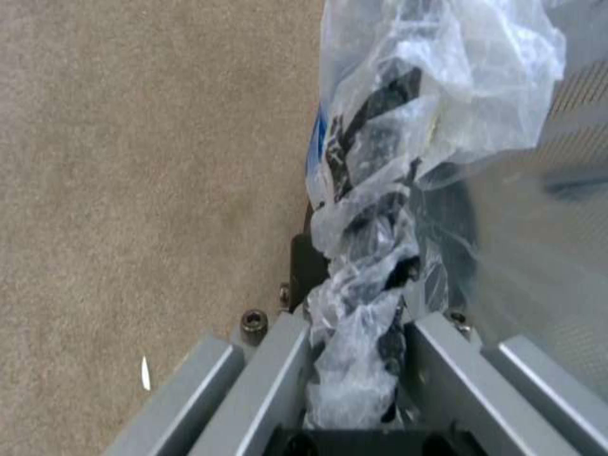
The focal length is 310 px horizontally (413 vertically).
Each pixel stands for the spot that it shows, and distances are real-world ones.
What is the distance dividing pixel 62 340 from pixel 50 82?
22.4 centimetres

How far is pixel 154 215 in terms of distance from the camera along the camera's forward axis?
360 mm

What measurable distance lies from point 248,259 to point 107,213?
166 millimetres

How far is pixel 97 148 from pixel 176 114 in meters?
0.093

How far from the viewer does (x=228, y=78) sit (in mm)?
395

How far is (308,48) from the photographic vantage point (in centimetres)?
42.9

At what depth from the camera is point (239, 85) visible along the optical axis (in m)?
0.397

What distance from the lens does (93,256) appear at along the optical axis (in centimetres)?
34.4

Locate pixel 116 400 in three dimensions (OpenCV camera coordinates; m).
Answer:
(-0.207, 0.141, 0.335)

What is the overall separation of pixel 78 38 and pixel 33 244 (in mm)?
191

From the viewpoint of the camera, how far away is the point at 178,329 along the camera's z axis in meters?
0.355

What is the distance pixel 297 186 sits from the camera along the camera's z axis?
1.326ft

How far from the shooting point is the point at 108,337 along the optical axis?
0.339m

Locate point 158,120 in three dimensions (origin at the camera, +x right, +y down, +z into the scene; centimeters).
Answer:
(-17.7, -10.0, 37.0)

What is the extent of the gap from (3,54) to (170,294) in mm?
285

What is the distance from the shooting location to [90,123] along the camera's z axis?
355 millimetres

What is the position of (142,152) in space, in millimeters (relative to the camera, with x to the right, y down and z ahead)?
(-193, -70, 363)

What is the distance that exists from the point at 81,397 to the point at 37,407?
0.042 meters
